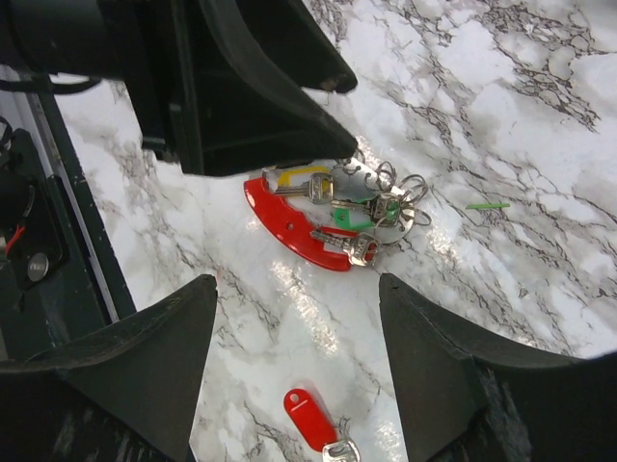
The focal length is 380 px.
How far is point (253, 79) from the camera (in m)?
0.137
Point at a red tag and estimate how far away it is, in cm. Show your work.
Position in the image: (313, 423)
Edge pixels: (291, 390), (327, 444)
Size in the image = sqrt((327 - 291)**2 + (444 - 390)**2) = 65 px
Physical size ~ 4.4 cm
Distance from the camera = focal length * physical size / size in the image = 380 * 4.4 / 65 = 25.7 cm
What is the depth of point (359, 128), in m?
0.308
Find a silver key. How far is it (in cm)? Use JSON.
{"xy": [318, 188], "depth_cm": 30.1}
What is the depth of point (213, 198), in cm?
34.4
